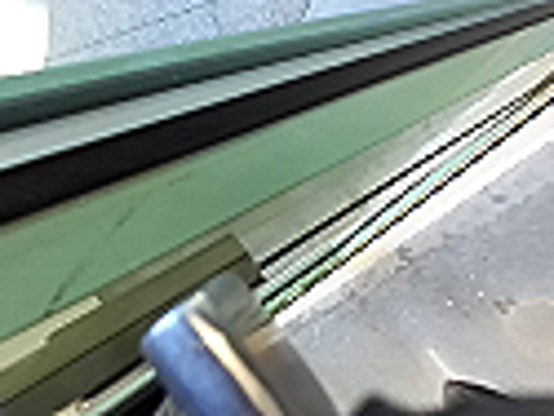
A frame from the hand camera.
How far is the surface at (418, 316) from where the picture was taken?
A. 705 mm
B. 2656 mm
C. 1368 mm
C. 1368 mm
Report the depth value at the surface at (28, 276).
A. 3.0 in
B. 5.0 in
B. 5.0 in
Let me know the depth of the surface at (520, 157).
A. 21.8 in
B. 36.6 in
B. 36.6 in
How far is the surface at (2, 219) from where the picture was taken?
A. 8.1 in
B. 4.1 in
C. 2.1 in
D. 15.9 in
B. 4.1 in
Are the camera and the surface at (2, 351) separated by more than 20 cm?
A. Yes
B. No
B. No
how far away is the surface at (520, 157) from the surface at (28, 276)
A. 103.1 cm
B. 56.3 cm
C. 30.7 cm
A. 103.1 cm
